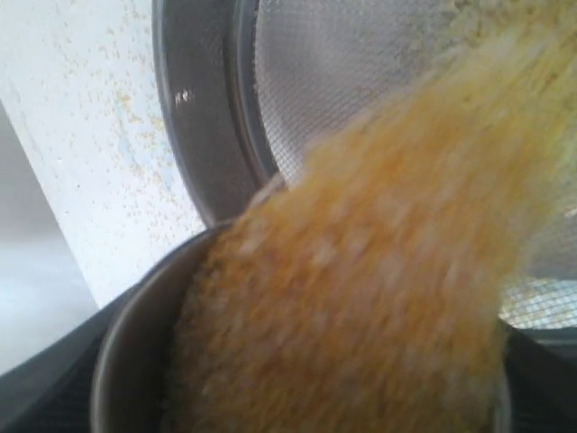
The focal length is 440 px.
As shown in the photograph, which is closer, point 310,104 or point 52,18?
point 310,104

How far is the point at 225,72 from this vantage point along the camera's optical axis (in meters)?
0.20

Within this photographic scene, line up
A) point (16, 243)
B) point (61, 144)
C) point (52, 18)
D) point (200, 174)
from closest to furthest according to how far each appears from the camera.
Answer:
point (200, 174) → point (52, 18) → point (61, 144) → point (16, 243)

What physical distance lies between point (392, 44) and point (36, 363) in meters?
0.14

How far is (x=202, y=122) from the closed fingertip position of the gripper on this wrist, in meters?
0.10

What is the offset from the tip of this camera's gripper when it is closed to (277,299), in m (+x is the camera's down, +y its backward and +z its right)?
(-0.012, 0.032, -0.004)

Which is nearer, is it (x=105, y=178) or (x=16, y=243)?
(x=105, y=178)

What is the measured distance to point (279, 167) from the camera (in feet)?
0.70

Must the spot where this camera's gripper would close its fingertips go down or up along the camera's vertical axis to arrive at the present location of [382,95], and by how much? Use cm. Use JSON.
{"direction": "up", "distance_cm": 7.0}

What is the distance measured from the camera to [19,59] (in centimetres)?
36.5

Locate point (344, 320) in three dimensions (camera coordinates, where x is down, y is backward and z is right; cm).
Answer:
(2.3, -8.3, 1.1)

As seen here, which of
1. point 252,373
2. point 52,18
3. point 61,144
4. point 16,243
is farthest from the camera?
point 16,243

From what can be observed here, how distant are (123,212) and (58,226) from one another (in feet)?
0.63

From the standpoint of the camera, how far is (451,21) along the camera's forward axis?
0.14 metres

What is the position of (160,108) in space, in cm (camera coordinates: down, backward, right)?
(-5.5, -27.7, -7.9)

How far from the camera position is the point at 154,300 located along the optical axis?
0.284 feet

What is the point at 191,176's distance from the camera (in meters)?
0.18

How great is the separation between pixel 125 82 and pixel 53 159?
145 millimetres

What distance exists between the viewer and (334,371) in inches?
2.96

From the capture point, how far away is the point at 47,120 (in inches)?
14.65

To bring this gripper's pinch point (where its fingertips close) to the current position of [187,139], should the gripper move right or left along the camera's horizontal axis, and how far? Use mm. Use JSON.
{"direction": "left", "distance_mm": 43}

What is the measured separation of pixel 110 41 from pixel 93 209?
0.502 ft

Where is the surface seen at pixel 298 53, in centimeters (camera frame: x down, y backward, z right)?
(-6.2, -19.2, 0.5)

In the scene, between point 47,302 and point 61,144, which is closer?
point 61,144

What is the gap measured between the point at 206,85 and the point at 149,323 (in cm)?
12.7

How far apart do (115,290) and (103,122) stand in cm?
16.6

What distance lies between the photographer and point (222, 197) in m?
0.19
